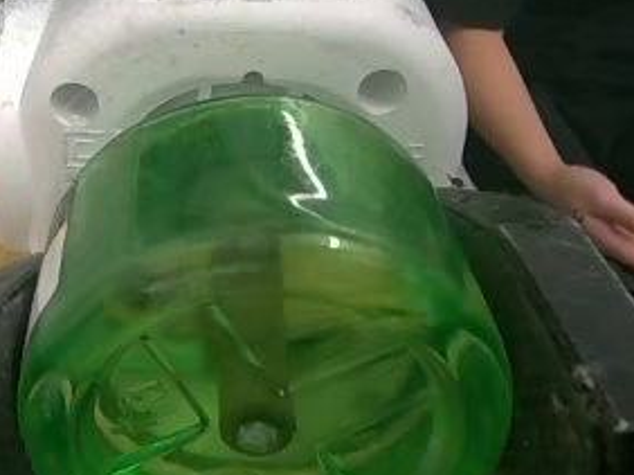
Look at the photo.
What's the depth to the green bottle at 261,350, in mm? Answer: 72 mm
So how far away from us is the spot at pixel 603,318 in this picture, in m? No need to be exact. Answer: 0.07 m
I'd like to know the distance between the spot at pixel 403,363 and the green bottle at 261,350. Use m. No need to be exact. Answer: 0.01 m
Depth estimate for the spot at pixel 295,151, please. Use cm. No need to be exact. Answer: 8 cm
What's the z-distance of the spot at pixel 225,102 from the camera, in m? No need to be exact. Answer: 0.09 m
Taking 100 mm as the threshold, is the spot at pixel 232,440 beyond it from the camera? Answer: no
